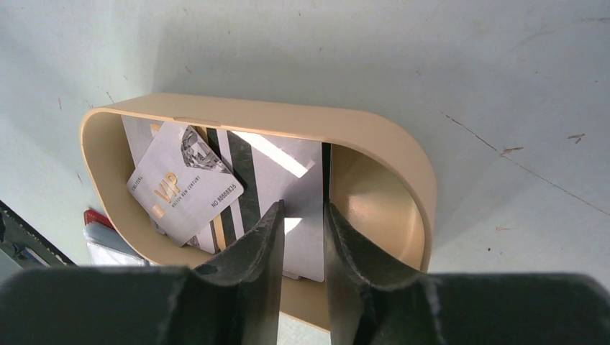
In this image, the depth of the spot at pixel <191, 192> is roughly 17.3 centimetres.
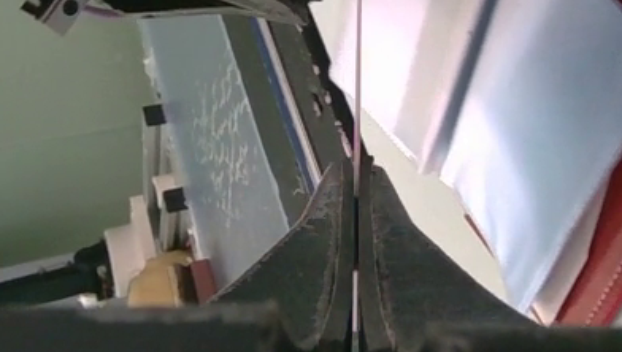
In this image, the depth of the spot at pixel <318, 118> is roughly 35.4 centimetres.
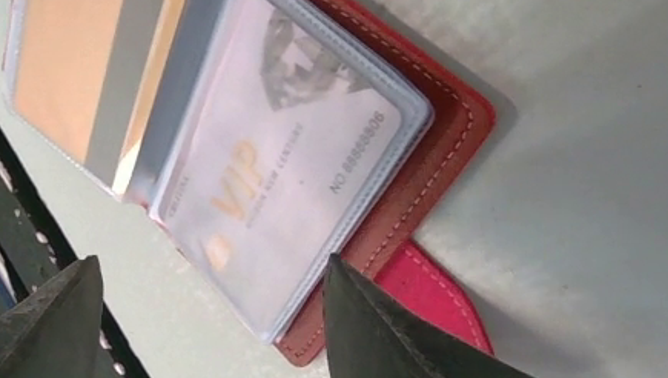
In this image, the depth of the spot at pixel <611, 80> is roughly 13.5 centimetres.
